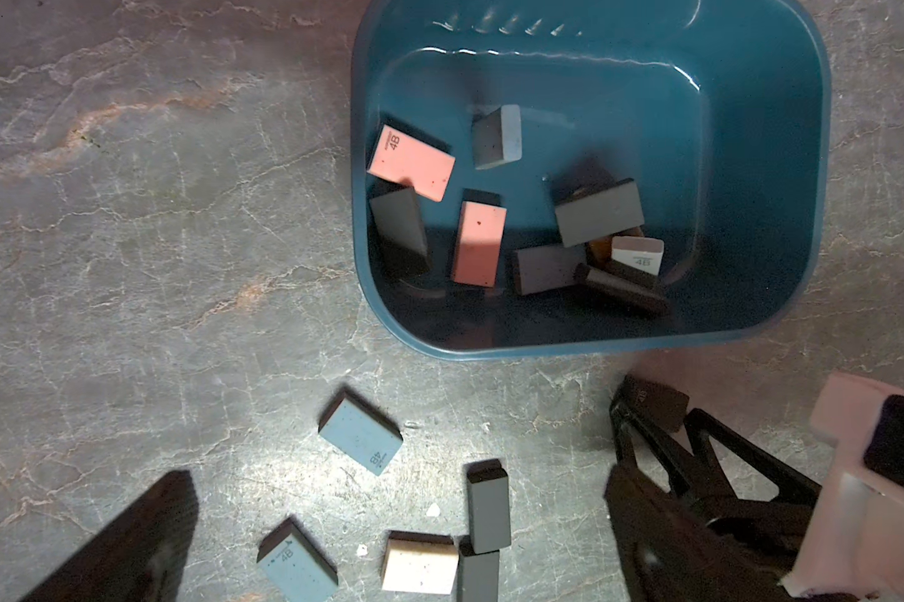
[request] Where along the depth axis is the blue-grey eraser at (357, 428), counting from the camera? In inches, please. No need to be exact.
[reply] Approximately 10 in.
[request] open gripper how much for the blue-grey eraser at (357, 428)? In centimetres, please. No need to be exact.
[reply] About 3 cm, judging by the image.
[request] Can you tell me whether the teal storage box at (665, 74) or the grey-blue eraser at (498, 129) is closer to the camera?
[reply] the grey-blue eraser
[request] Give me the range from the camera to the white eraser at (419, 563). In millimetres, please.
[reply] Approximately 255 mm.
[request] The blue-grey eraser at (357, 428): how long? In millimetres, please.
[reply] Somewhere around 47 mm.
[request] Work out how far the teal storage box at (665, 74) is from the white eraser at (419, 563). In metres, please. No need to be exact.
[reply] It comes to 0.32 m.
